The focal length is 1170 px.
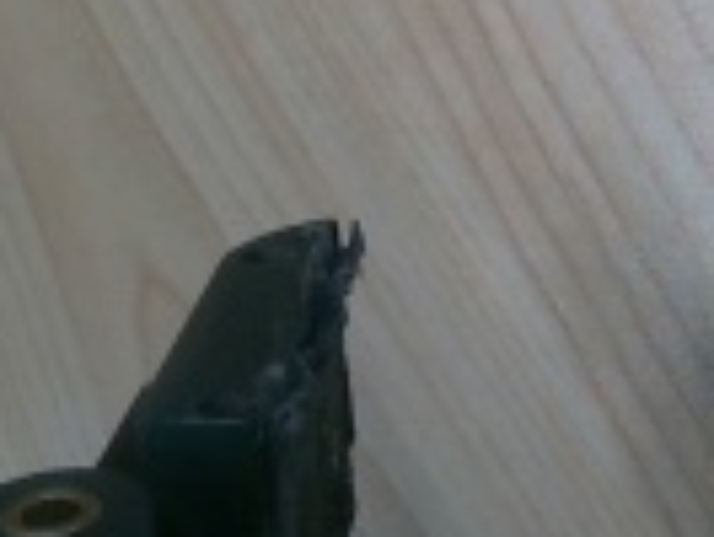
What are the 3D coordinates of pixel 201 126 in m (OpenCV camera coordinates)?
(-0.021, -0.020, 0.166)

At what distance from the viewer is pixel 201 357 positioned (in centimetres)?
8.2

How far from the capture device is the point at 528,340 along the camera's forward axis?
5.62 inches

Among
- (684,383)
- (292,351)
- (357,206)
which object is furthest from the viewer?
(357,206)

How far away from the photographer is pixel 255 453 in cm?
7.3

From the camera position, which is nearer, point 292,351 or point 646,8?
point 292,351

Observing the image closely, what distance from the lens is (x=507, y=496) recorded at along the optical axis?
139 millimetres

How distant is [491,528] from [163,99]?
3.01 inches

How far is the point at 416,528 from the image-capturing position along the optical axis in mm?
142

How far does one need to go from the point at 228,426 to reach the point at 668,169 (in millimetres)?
86

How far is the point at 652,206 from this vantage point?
14.1 centimetres

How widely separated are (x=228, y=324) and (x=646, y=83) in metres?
0.08

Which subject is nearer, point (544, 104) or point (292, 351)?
point (292, 351)

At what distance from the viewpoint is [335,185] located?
15.7cm

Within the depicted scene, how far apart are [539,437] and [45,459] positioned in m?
0.07

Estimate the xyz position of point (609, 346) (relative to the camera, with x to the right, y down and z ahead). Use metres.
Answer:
(0.031, 0.009, 0.139)

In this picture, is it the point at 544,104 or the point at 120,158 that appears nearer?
the point at 544,104

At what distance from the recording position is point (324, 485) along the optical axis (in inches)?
3.48

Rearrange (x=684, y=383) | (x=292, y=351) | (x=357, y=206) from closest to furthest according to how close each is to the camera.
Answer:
(x=292, y=351), (x=684, y=383), (x=357, y=206)

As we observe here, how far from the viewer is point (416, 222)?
0.15 metres

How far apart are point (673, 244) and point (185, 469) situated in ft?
0.27

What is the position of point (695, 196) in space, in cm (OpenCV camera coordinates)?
(4.2, -0.9, 13.9)

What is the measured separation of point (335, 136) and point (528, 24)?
0.098ft
